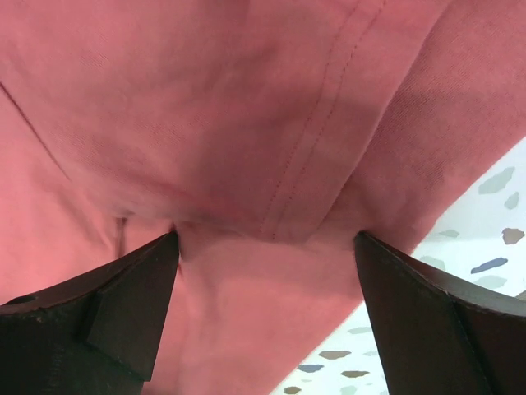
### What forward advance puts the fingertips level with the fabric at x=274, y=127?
0.9 cm

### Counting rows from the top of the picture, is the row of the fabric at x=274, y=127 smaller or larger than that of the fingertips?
smaller

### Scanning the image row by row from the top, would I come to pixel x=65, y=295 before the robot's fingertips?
no

